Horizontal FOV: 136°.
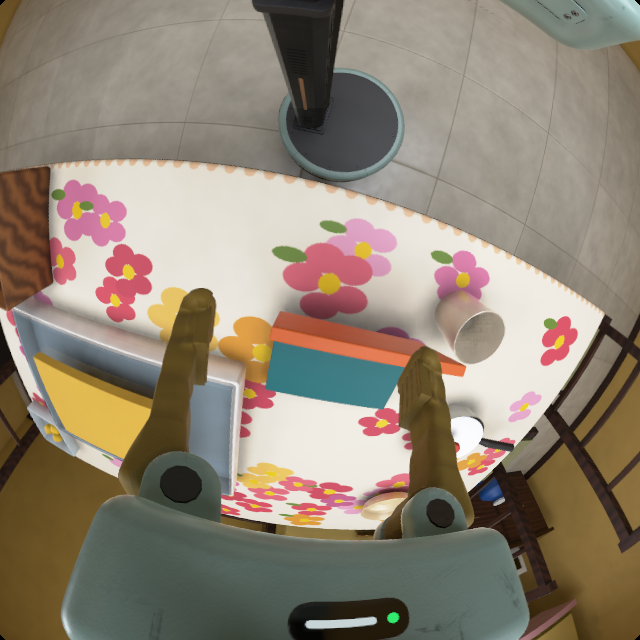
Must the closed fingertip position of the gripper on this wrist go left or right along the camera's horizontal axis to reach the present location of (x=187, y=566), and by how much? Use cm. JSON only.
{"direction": "left", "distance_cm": 1.6}

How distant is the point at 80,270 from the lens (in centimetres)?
36.9

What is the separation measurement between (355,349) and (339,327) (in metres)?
0.097

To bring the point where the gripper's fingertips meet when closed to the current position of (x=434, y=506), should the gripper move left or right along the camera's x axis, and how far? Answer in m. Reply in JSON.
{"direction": "right", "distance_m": 0.033}

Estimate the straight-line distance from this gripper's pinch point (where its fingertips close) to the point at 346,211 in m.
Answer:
0.267

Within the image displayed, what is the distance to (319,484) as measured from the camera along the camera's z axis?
658 mm

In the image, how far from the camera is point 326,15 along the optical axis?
5.89 inches

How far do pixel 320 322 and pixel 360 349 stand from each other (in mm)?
110

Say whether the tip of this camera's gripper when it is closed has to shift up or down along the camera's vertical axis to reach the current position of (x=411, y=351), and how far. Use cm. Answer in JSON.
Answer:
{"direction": "down", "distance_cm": 2.4}

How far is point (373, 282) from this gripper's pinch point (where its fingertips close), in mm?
280

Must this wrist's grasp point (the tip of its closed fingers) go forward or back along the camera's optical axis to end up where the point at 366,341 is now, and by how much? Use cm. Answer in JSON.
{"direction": "forward", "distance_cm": 15.3}

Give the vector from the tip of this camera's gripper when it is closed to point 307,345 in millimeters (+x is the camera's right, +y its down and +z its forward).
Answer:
(-9, 13, 118)

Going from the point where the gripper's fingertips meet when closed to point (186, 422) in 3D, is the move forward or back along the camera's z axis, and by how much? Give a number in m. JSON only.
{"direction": "back", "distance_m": 0.070}

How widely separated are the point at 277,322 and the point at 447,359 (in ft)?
0.652

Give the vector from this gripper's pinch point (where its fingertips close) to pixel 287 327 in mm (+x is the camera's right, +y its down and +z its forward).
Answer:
(-28, -4, 124)

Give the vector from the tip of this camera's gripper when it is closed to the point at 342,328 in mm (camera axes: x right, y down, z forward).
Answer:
(32, 0, 215)

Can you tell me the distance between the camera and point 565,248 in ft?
3.496

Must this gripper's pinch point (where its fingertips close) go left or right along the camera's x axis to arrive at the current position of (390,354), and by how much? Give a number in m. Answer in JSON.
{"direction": "right", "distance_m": 0.073}

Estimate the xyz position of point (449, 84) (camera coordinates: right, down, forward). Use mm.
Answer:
(555, -1009, 750)

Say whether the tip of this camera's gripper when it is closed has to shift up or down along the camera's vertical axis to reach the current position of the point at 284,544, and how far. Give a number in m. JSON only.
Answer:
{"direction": "down", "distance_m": 0.025}
